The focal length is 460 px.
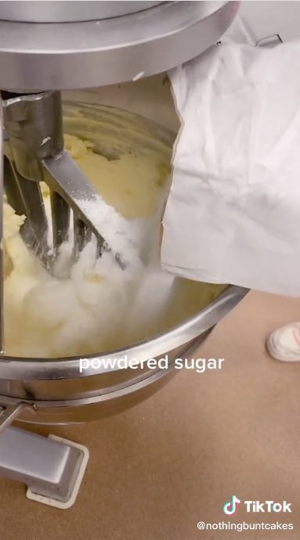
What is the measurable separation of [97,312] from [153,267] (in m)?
0.14

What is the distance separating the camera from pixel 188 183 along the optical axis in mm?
413

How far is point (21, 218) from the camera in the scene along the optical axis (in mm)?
734

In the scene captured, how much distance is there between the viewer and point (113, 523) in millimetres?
891

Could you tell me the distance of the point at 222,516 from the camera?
0.91 meters

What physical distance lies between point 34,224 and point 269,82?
1.26 feet

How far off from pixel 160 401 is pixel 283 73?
0.78 m

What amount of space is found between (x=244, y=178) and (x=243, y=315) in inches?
31.4

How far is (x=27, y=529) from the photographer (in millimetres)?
875

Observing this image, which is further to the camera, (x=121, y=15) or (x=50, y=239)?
(x=50, y=239)

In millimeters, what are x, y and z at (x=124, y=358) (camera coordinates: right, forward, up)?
(-27, 469, -90)

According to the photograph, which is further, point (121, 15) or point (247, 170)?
point (247, 170)

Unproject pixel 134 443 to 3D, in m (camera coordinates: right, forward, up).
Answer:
(-0.03, 0.98, -0.37)

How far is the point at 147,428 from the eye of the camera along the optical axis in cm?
99

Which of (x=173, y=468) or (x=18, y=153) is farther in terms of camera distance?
(x=173, y=468)

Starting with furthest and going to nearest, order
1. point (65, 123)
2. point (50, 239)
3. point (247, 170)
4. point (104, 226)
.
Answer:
point (65, 123), point (50, 239), point (104, 226), point (247, 170)

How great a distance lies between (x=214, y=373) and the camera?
1.07m

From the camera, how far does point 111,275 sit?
2.37 feet

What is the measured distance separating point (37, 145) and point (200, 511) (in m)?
0.79

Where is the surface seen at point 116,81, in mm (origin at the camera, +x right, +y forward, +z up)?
(-23, 316, 130)

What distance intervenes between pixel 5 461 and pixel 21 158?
607 millimetres

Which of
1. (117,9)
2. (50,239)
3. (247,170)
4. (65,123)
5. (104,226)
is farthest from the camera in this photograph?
(65,123)

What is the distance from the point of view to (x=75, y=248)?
2.23ft
